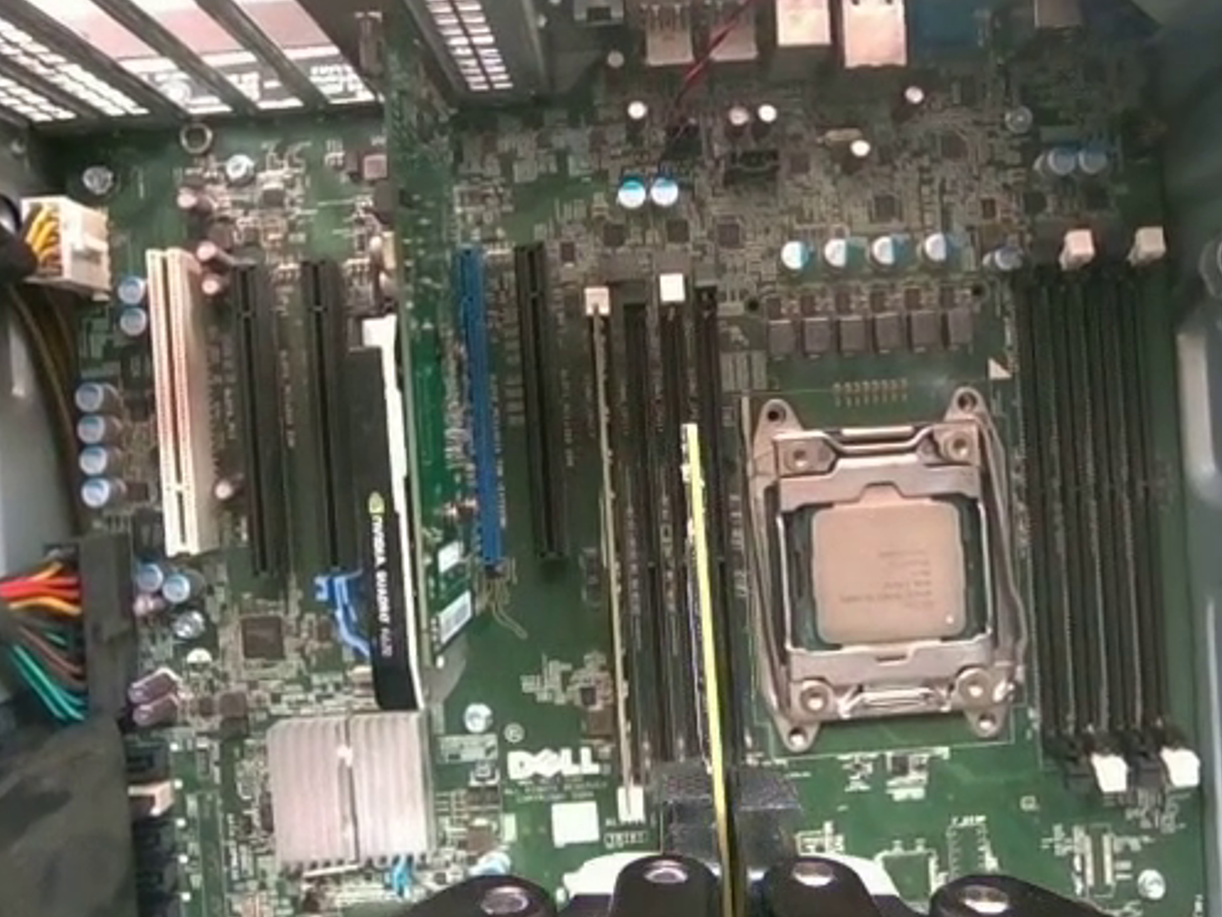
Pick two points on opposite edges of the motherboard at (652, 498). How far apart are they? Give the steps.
Physical span ≈ 31.6 cm
Edge pixels: (95, 519), (1178, 480)
Span in the image = √((1178 - 95)² + (519 - 480)²) = 1084 px
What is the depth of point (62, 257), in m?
0.260
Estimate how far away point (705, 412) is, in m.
0.281
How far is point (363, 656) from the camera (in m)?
0.285
